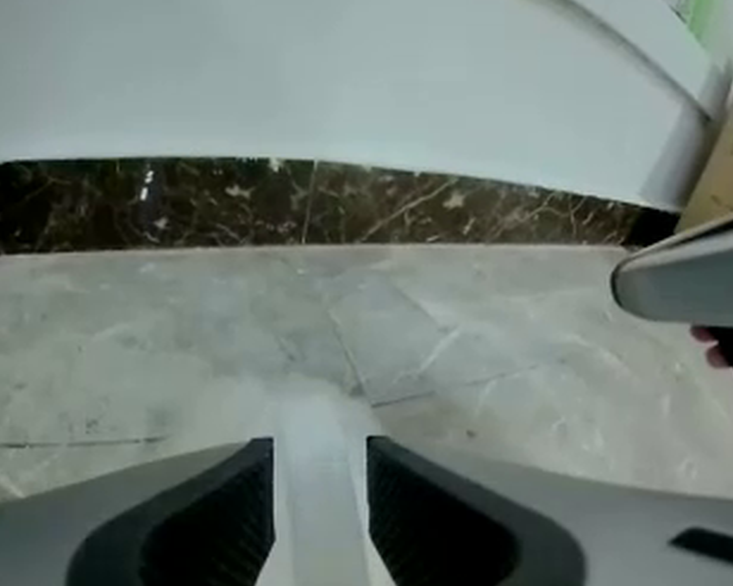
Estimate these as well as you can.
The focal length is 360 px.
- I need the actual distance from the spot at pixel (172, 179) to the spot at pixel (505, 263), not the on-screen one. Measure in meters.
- 0.41 m
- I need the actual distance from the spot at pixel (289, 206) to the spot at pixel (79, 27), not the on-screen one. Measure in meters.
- 0.25 m
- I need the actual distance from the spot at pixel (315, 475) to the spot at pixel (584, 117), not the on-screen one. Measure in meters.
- 0.56 m
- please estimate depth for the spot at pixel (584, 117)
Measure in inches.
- 18 in
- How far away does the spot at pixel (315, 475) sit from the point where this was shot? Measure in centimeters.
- 19 cm
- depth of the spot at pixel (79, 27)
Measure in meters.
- 0.18 m
